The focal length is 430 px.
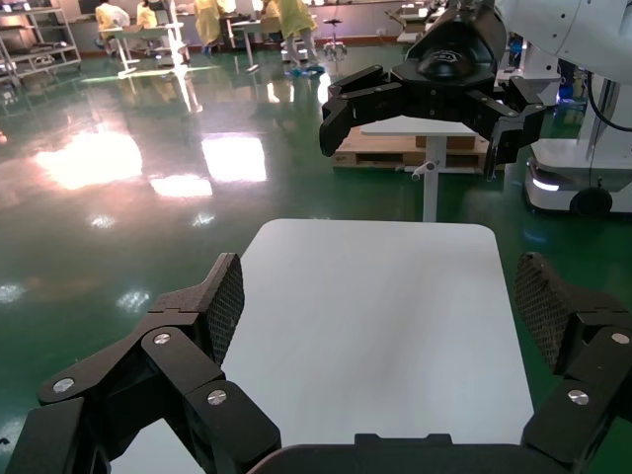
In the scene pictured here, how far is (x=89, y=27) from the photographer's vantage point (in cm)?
607.2

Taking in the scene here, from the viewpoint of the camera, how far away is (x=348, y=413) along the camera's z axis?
560 millimetres

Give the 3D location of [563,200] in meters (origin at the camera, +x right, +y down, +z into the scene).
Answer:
(1.315, -0.192, 2.190)

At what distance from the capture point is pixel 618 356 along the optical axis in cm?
9.2

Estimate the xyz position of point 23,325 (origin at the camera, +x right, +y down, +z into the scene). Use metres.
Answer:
(-1.348, 0.410, 2.060)

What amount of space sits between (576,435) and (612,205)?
253.4 cm

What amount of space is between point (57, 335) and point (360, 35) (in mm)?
4888

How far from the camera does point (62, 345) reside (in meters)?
1.947

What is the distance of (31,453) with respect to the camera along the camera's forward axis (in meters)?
0.079

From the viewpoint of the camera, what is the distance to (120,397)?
10.1cm

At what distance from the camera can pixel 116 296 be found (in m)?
2.185

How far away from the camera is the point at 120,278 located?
2.298 meters

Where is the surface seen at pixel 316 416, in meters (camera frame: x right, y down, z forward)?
(0.002, 0.236, 0.562)

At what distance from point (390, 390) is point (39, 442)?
0.550 metres

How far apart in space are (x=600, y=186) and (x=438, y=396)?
6.622 ft

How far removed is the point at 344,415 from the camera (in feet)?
1.829
